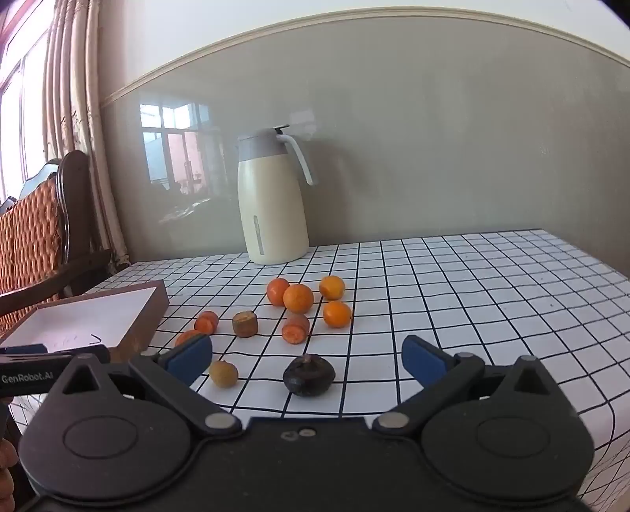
Operator: i wonder if the cream thermos jug @ (270, 198) is wider than 3.2 in
Yes or no?
Robot: Yes.
Operator: How long is the cream thermos jug @ (270, 198) in actual size?
Robot: About 10.8 in.
Operator: I'm trying to figure out if the dark round fruit @ (309, 374) or the box @ (121, 319) is closer to the camera. Which?
Robot: The dark round fruit.
